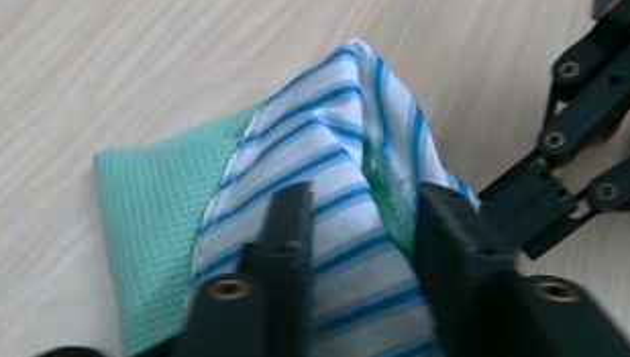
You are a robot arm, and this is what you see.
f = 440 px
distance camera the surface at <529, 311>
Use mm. 63 mm
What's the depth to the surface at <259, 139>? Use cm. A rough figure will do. 13 cm
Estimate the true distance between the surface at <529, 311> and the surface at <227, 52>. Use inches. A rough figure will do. 7 in
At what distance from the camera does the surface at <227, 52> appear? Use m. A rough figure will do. 0.22 m
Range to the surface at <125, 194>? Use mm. 163 mm
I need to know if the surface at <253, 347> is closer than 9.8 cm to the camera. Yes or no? Yes
